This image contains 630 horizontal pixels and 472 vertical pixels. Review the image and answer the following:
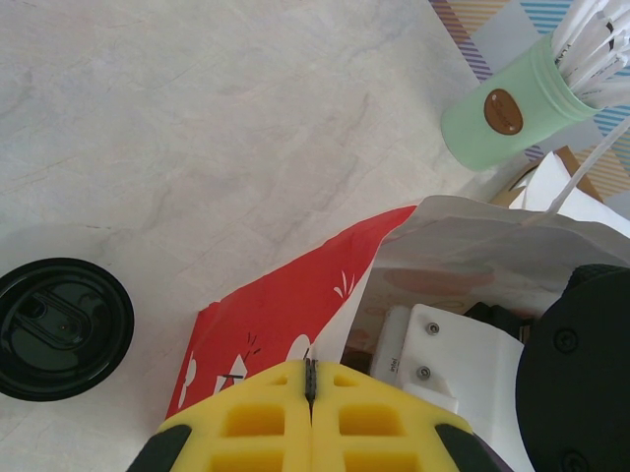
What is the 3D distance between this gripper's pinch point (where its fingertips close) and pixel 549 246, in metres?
0.13

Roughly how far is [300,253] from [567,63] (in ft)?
1.11

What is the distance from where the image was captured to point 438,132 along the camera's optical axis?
1.740 feet

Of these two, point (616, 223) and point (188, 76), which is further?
point (616, 223)

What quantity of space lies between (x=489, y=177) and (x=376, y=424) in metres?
0.55

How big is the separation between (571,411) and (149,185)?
32.6 centimetres

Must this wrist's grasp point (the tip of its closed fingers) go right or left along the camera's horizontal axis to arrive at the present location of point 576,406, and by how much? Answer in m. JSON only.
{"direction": "right", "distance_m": 0.060}

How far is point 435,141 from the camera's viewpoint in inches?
20.54

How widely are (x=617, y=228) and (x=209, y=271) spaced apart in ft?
1.93

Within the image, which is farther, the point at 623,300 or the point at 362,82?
the point at 362,82

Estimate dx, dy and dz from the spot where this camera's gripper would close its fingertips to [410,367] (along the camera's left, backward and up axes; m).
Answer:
(-0.041, -0.068, -0.019)

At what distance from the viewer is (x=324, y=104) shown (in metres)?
0.45

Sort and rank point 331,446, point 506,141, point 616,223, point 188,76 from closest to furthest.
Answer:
point 331,446, point 188,76, point 506,141, point 616,223

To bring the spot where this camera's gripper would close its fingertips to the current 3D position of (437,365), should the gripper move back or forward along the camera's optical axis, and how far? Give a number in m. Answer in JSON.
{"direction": "forward", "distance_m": 0.067}

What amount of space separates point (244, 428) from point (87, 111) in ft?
1.11

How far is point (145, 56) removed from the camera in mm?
363

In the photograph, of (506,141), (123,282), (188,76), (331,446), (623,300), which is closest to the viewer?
(331,446)

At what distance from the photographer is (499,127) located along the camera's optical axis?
0.47m

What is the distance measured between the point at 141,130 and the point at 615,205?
70.9 centimetres

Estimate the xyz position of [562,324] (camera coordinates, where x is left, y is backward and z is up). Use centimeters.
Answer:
(-6.3, -9.5, -2.2)

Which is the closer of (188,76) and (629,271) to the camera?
(629,271)

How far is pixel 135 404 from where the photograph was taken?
283 mm

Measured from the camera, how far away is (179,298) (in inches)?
12.52

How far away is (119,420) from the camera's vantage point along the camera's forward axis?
0.905ft

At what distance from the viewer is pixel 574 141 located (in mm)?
624

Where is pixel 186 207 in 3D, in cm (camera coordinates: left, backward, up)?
(10.9, -34.2, 2.6)

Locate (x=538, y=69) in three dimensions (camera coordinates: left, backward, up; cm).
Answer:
(-24.8, -41.3, 18.2)
